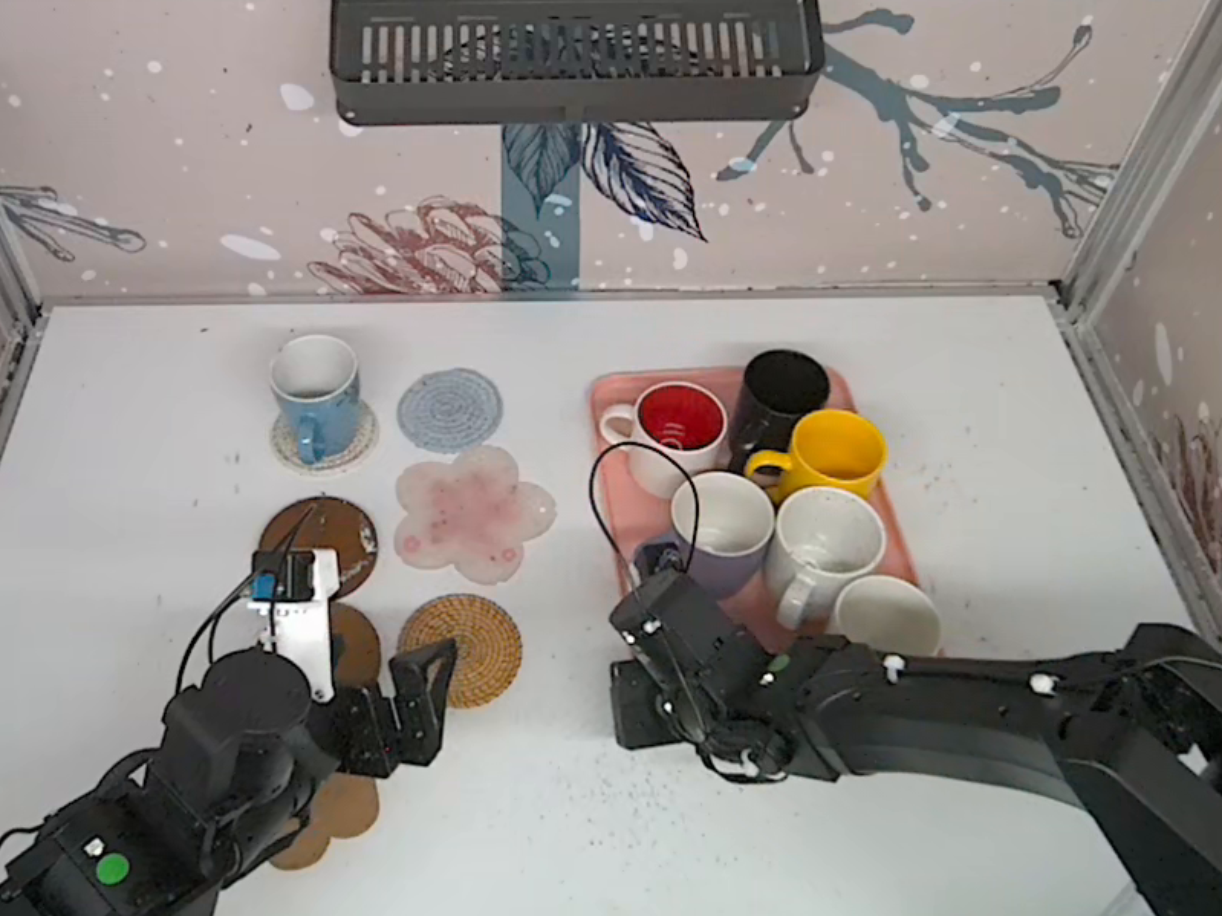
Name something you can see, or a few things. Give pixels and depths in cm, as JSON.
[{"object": "blue woven round coaster", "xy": [451, 409], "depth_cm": 112.6}, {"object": "pink flower resin coaster", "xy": [471, 513], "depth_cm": 105.2}, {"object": "beige woven round coaster", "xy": [369, 432], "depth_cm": 111.8}, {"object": "black hanging wire basket", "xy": [416, 43], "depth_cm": 108.5}, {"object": "black mug", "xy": [782, 384], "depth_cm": 102.5}, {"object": "yellow mug", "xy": [829, 447], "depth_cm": 101.9}]
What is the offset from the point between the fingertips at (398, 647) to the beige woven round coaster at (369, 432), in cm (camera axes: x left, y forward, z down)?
5.9, 34.9, -13.7
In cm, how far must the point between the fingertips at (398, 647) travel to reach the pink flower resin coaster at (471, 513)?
29.4
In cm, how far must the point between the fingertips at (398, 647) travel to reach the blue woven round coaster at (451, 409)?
39.2
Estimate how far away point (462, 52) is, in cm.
107.7
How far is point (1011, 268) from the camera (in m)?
1.250
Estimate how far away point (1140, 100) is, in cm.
108.4
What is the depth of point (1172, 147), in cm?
110.1
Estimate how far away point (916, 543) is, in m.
1.026
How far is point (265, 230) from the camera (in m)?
1.213
